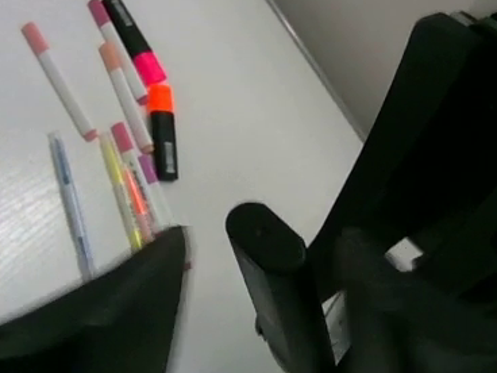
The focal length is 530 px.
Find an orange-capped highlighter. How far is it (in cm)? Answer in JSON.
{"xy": [161, 104], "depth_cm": 55.9}
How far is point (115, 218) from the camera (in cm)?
49.1
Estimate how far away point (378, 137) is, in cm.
17.7
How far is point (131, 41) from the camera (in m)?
0.565
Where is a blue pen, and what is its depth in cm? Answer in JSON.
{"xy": [58, 154], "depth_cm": 47.2}
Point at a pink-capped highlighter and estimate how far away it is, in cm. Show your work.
Pixel: (31, 33)
Edges: (27, 25), (91, 139)
Apparent size = √((91 − 27)² + (139 − 25)²) = 131 px
True size ≈ 12.2 cm
Depth = focal length × true size / apparent size = 530 × 12.2 / 131 = 49.4 cm
